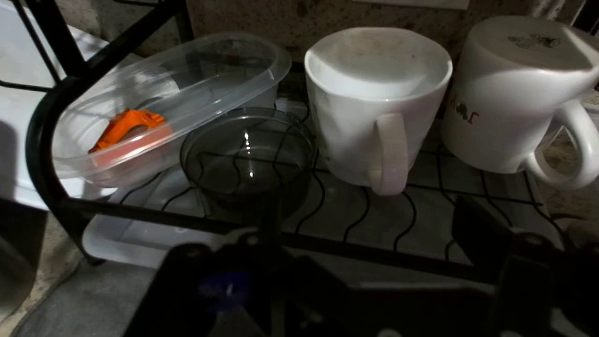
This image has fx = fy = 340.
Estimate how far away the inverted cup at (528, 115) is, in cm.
27.3
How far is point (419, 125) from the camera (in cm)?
23.3
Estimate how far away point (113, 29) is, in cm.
42.7
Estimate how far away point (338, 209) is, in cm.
27.7
